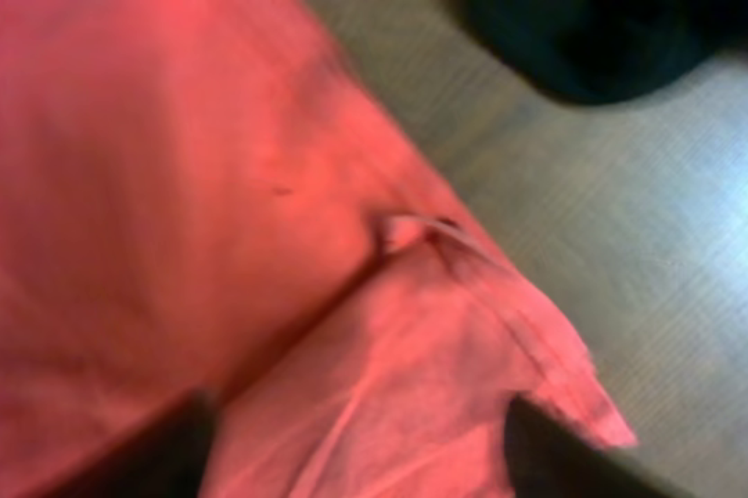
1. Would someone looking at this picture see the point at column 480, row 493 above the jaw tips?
no
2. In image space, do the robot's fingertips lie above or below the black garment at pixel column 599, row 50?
below
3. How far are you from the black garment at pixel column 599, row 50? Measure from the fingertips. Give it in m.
0.120 m
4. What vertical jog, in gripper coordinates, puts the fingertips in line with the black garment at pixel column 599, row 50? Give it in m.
0.070 m up
